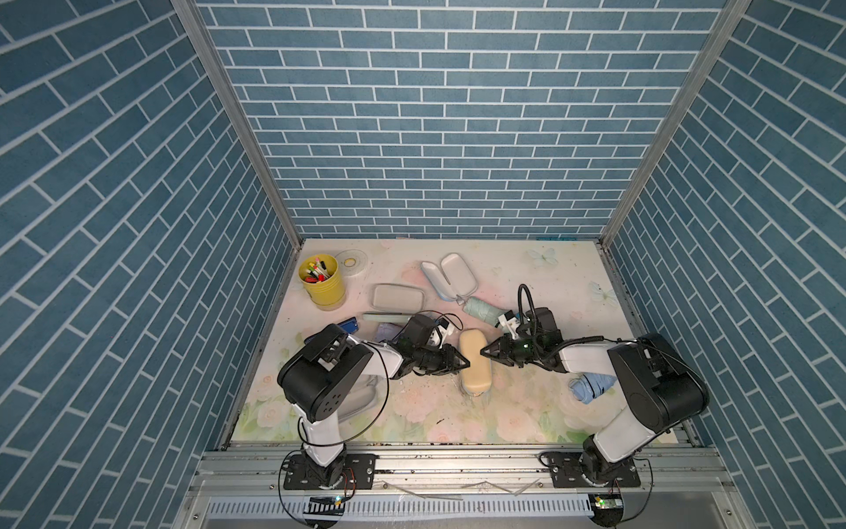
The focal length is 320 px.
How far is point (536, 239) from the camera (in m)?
1.275
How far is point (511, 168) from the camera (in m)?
1.036
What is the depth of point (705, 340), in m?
0.811
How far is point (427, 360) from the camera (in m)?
0.809
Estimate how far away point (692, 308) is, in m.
0.856
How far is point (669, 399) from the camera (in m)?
0.469
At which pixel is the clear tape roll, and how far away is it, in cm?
(351, 262), 116.5 cm
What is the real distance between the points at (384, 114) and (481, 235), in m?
0.563
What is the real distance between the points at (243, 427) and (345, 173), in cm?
77.2
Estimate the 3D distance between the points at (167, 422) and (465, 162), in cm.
98.0
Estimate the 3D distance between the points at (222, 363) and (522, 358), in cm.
77.5
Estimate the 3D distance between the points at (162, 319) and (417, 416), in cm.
60.3
